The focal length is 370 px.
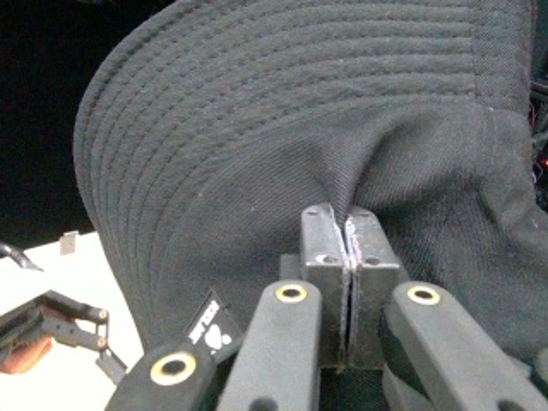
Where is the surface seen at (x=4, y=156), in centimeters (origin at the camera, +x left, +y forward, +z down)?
(70.3, 101.4, -12.8)

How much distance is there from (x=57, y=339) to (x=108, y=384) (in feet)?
0.449

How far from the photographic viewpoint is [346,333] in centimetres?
8.3

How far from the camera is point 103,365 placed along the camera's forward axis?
29.8cm

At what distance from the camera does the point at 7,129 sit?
3.222 feet

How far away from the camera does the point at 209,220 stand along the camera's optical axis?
0.127 m

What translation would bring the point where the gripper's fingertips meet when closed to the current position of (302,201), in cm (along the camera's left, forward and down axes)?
(0.7, 0.3, -0.8)

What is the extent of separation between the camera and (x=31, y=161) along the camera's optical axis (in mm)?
1053

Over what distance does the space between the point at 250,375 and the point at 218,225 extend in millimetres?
74

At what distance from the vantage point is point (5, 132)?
98.4 centimetres

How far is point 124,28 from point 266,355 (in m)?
1.106

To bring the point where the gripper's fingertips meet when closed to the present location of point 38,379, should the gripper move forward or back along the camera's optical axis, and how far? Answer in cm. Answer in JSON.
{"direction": "forward", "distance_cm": 29.7}

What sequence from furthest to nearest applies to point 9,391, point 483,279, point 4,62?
point 4,62
point 9,391
point 483,279

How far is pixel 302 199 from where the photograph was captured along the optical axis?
11.4cm

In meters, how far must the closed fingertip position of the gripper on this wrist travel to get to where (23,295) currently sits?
0.258

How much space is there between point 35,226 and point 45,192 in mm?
123

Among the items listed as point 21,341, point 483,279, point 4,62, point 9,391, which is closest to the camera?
point 483,279

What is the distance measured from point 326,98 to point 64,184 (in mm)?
1194

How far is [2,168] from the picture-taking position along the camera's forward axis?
1.027 m

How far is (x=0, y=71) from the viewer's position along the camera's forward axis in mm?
910

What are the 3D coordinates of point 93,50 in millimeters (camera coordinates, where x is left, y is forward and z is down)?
(458, 974, -395)

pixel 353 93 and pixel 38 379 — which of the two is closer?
pixel 353 93

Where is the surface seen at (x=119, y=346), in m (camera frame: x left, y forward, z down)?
(0.176, 0.437, 0.162)

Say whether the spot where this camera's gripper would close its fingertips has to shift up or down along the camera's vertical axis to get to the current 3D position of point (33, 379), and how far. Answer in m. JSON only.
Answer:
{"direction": "down", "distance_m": 0.178}

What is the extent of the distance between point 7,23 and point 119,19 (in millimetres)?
233

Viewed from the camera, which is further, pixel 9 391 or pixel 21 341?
pixel 9 391
